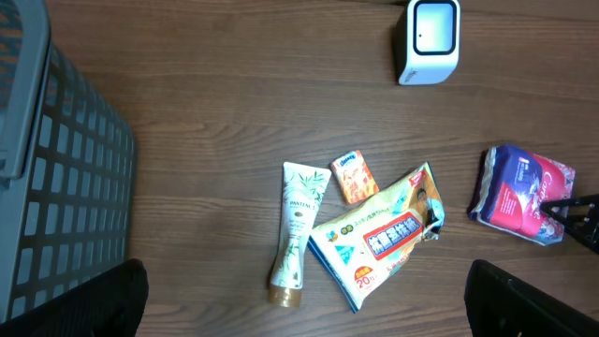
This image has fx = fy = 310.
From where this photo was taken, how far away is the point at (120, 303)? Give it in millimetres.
Depth: 82 mm.

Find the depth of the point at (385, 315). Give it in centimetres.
47.7 cm.

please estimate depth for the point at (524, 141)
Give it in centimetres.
54.8 cm from the camera.

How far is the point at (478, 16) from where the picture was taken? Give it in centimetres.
I'd estimate 58.6 cm.

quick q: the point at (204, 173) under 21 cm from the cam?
no

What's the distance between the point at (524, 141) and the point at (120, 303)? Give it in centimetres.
Just about 65.9 cm.

